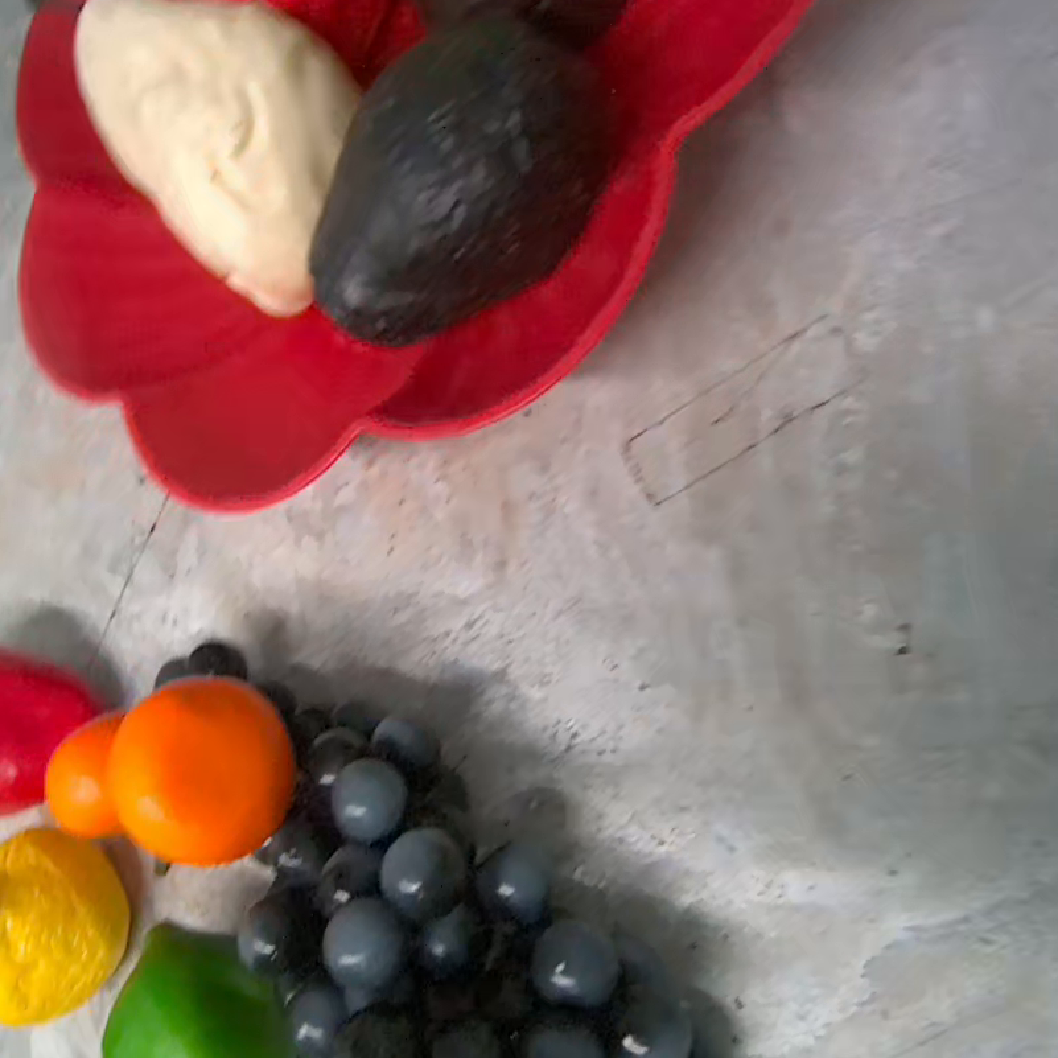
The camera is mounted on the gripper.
Input: If the yellow lemon rolls and bumps the black avocado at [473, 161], does the black avocado get pushed left or right as the camera sees it?
Output: Right.
Input: To widen the gap between the black avocado and the yellow lemon, which way in the picture should the black avocado be slid, left or right?
Output: Right.
Input: Cropping slivers off the image's upper edge, which object is lost sooner, the black avocado or the yellow lemon?
Output: The black avocado.
Input: Which of the yellow lemon or the black avocado leaves more empty space between itself and the top of the image?
Output: The yellow lemon.
